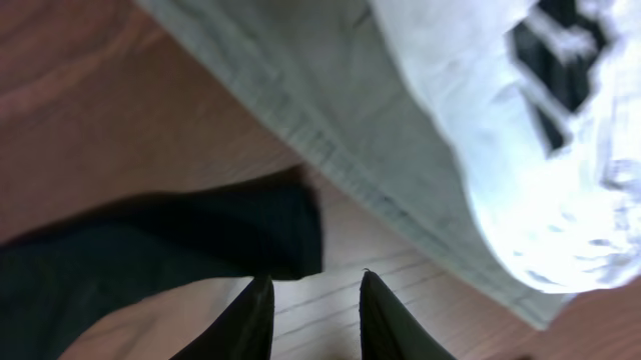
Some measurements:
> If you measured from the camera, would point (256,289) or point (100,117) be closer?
Point (256,289) is closest.
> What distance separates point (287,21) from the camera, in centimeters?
Roughly 21.7cm.
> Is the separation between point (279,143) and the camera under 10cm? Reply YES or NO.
NO
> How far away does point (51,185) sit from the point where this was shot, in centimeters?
Depth: 24.5cm.
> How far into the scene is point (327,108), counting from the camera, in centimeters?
It's 22.8cm away.
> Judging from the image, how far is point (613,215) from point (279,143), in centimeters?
About 25.1cm.
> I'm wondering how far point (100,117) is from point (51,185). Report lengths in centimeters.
Estimated: 6.8cm.
